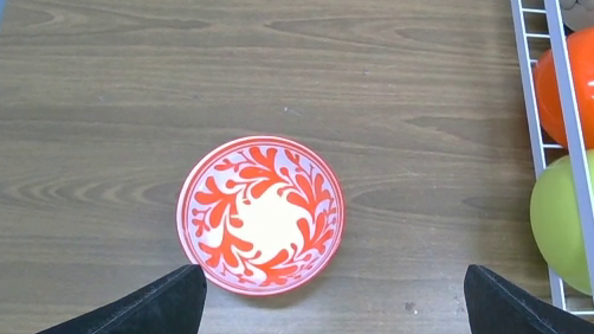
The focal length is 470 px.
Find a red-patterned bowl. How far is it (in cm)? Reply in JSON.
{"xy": [262, 205], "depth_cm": 36.3}
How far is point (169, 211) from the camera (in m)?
0.370
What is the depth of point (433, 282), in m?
0.376
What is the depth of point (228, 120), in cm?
39.7
